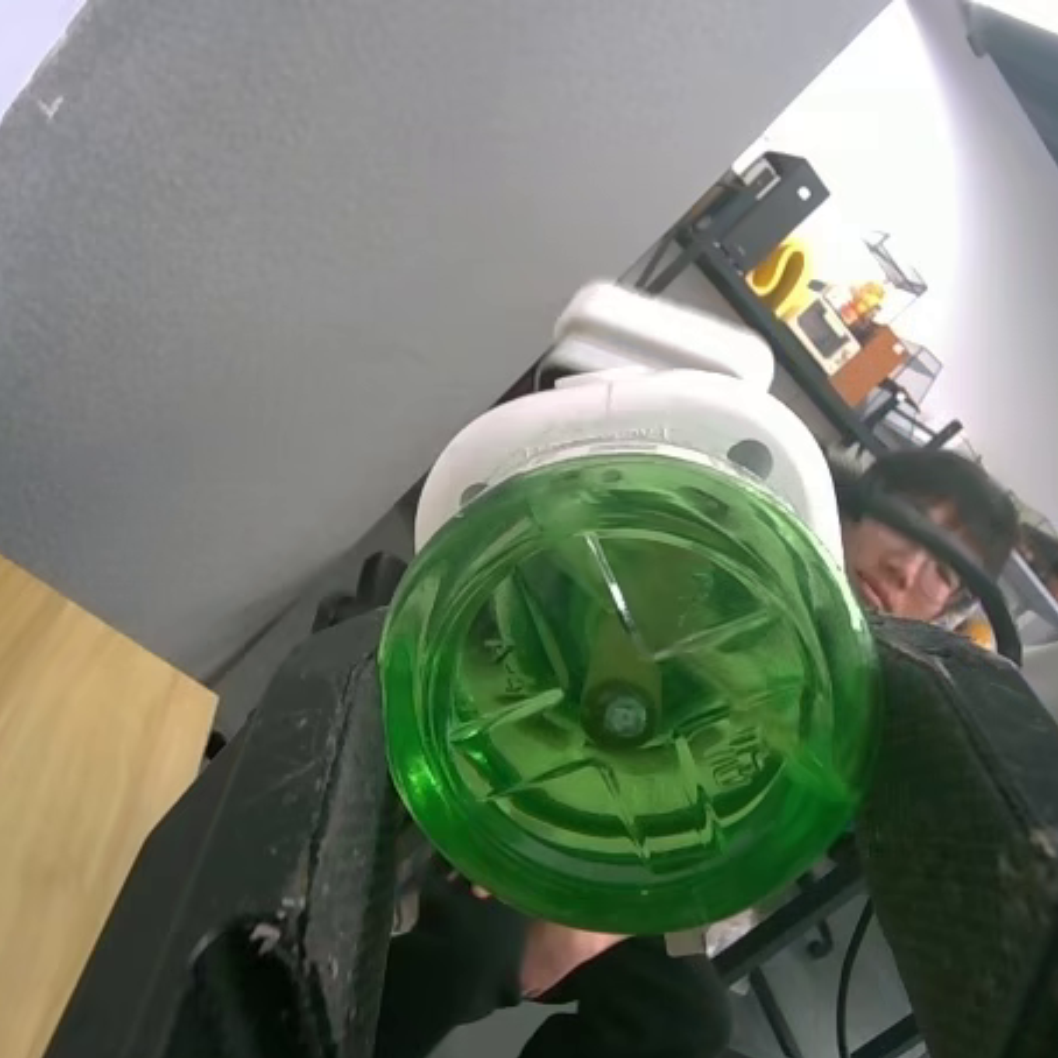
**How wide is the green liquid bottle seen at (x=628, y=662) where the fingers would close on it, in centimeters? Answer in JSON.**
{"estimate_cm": 4.4}

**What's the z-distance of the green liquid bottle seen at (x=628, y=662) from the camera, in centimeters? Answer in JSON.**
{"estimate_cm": 8.7}

